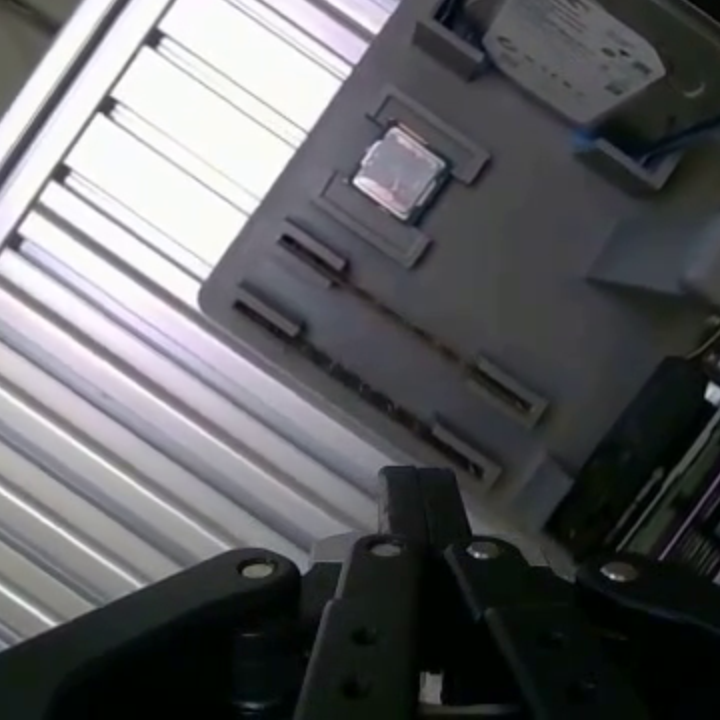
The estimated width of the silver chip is 35 mm.
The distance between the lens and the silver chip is 357 mm.
